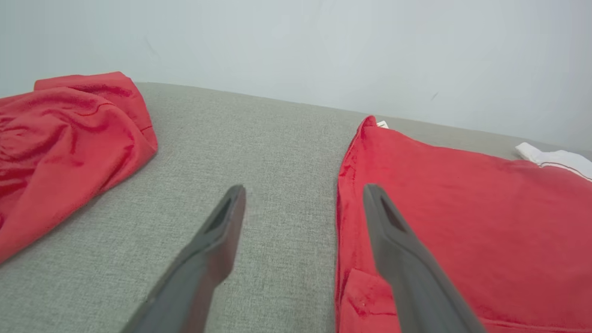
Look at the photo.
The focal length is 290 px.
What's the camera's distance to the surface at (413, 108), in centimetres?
63.3 centimetres
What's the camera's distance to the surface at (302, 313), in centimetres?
17.0 centimetres
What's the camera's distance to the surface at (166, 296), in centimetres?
6.5 centimetres
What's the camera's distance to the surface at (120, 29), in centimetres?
57.4 centimetres
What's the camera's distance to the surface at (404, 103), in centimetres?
62.8 centimetres
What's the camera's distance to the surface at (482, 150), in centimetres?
38.9 centimetres
